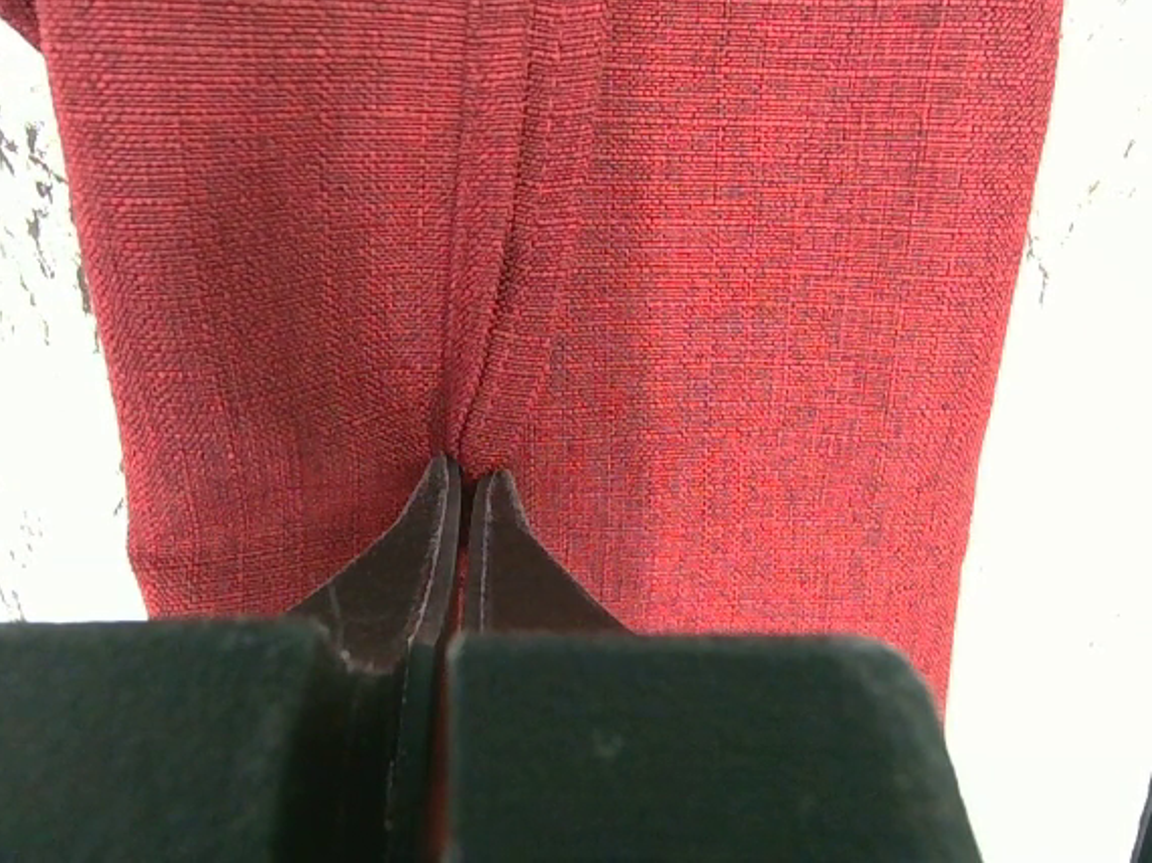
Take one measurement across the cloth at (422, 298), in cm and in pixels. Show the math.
Actual size ≈ 16.3 cm
Endpoints: (91, 298), (1009, 298)
Apparent size = 1009 - 91 = 918 px
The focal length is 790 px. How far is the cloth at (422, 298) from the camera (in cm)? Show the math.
Depth = focal length · actual size / apparent size = 790 · 16.3 / 918 = 14.0 cm
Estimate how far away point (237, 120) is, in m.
0.117
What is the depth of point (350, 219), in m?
0.128
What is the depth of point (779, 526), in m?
0.162
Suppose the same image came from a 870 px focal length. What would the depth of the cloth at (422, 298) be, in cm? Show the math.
Depth = focal length · actual size / apparent size = 870 · 16.3 / 918 = 15.4 cm
